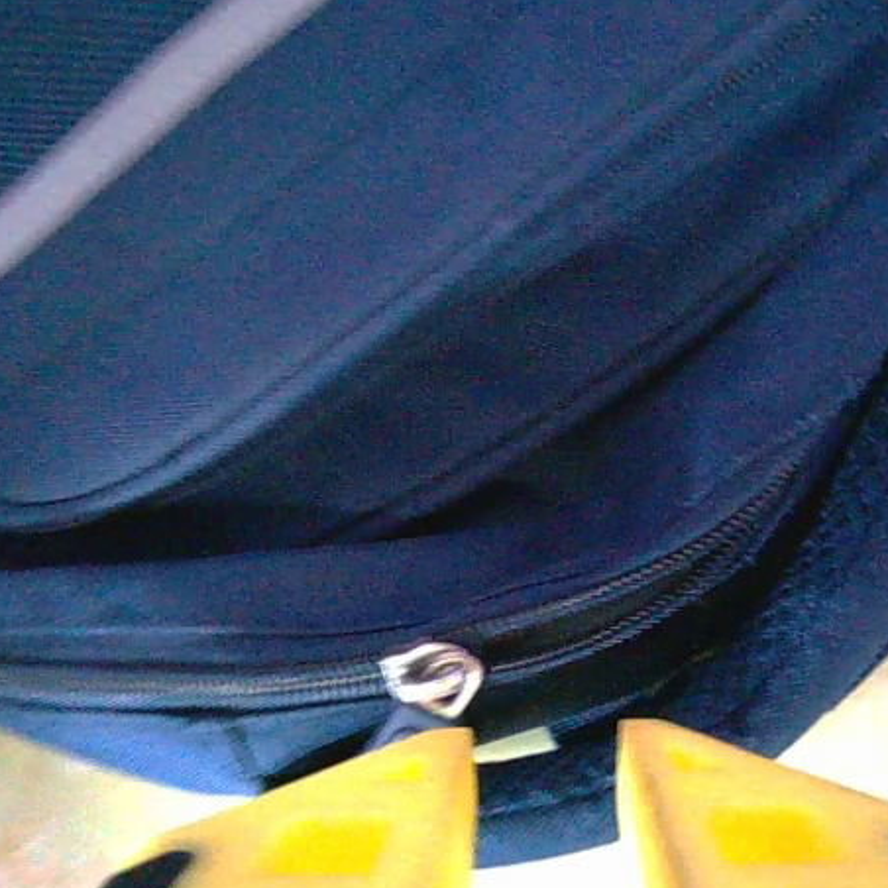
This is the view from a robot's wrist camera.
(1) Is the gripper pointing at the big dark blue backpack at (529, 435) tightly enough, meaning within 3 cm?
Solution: yes
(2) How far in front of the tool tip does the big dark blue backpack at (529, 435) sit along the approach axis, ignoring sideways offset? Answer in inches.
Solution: 2.5 in
